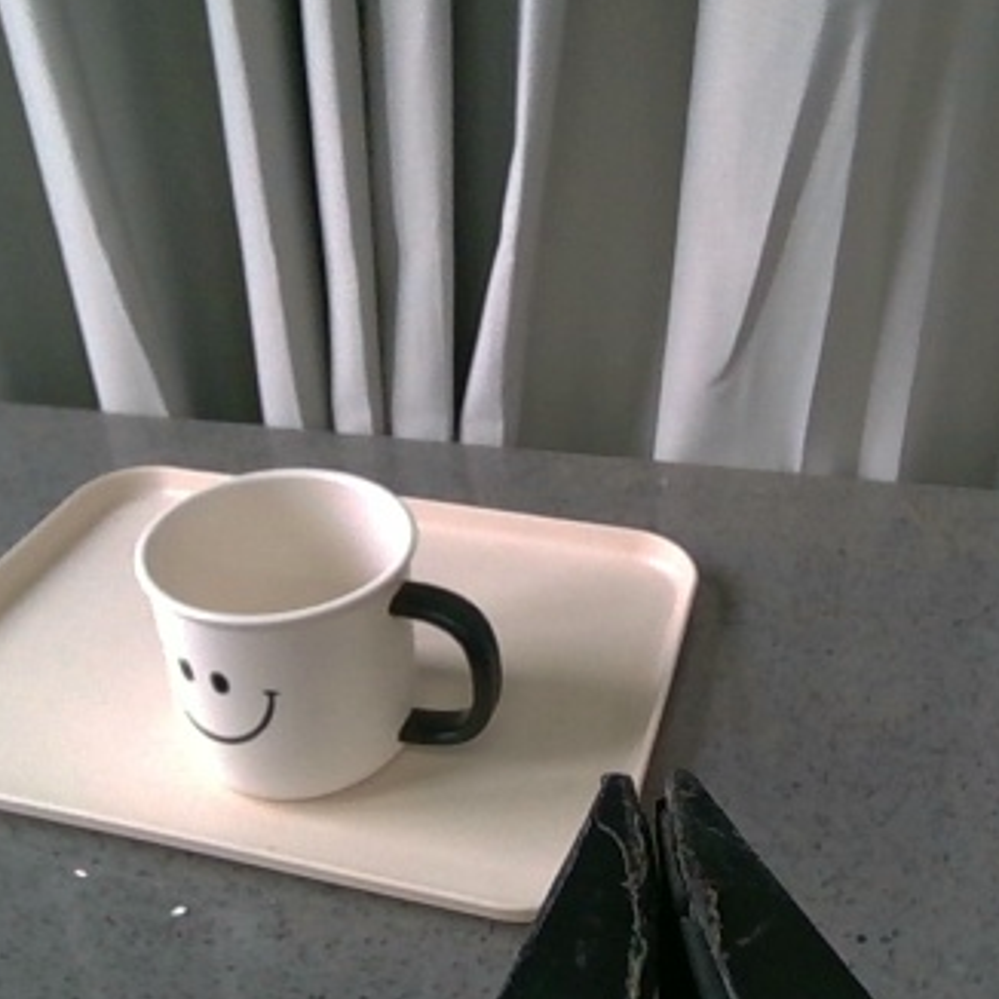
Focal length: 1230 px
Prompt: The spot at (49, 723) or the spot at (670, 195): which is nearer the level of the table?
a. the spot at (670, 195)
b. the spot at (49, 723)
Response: b

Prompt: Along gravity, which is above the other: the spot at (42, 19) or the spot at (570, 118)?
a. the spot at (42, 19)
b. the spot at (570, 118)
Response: a

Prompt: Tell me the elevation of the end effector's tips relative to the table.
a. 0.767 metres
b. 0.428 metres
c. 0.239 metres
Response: c

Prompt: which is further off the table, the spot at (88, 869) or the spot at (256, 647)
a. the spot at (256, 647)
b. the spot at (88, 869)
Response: a

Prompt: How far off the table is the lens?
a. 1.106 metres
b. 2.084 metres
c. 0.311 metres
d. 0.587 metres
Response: c

